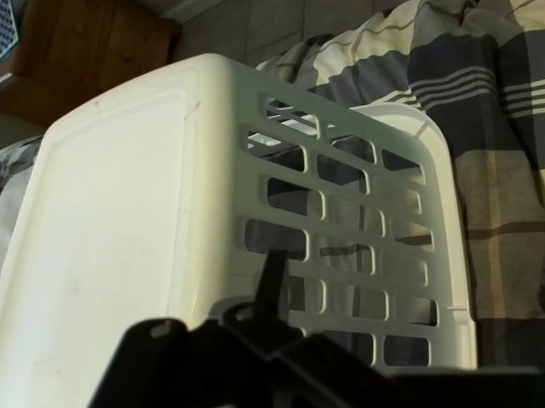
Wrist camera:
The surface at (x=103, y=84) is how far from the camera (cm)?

230.2 cm

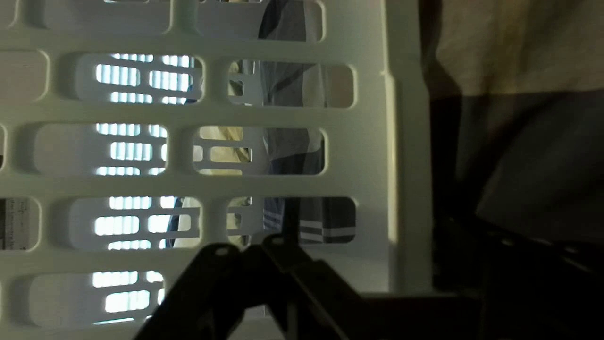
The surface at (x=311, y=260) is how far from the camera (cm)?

10.3 cm

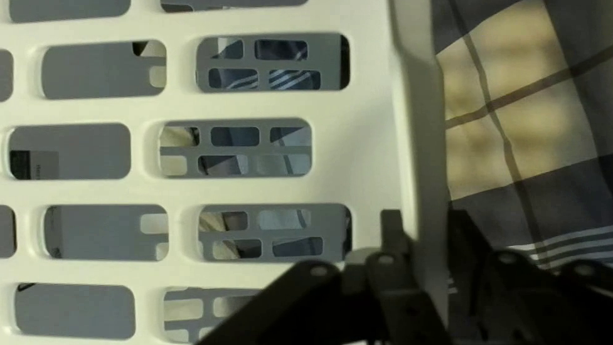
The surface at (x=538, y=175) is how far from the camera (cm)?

42.8 cm

